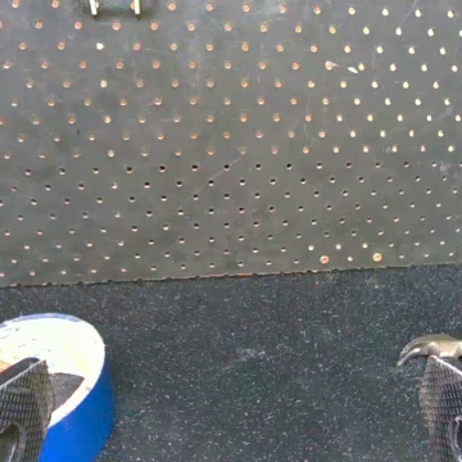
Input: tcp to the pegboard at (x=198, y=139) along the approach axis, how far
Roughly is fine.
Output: 10 inches forward.
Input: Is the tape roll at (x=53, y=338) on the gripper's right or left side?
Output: Looks like left.
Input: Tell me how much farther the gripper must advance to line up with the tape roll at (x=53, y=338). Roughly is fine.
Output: 5 inches from the fingertips.
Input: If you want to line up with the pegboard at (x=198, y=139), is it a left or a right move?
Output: Looks like left.
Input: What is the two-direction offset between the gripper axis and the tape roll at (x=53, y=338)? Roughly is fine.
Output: The gripper should go 5 inches left and 4 inches down.
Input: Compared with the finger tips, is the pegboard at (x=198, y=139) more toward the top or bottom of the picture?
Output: The pegboard at (x=198, y=139) is closer to the top edge than the finger tips.
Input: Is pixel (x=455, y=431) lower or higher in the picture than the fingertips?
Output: Pixel (x=455, y=431) is lower in the picture.
